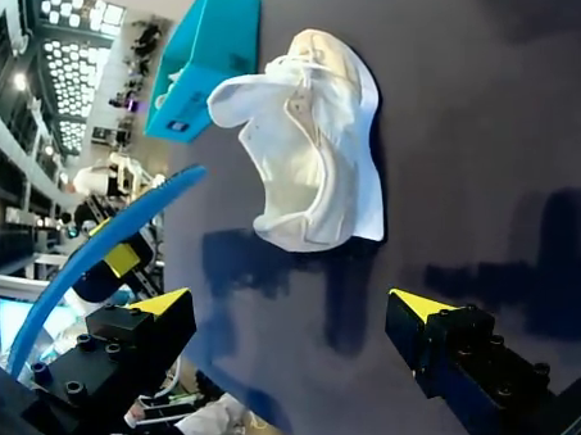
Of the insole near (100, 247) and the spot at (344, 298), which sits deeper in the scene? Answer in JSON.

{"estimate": "spot at (344, 298)"}

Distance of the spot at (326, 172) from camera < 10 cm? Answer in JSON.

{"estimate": false}

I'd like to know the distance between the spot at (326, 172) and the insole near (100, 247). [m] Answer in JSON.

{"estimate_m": 0.180}

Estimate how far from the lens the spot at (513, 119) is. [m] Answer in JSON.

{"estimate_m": 0.163}

